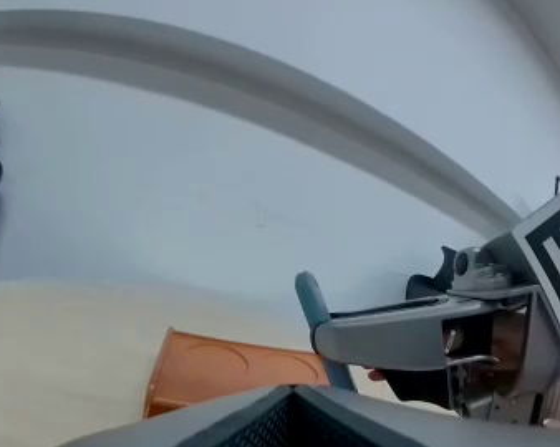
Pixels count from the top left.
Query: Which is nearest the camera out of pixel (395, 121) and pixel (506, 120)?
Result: pixel (395, 121)
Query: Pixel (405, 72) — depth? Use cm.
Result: 80.5
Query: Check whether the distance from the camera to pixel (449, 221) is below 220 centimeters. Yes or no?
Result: yes
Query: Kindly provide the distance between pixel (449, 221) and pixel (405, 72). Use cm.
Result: 68.5
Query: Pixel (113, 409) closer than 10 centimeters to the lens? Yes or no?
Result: no
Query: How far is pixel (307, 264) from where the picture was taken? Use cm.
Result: 87.4
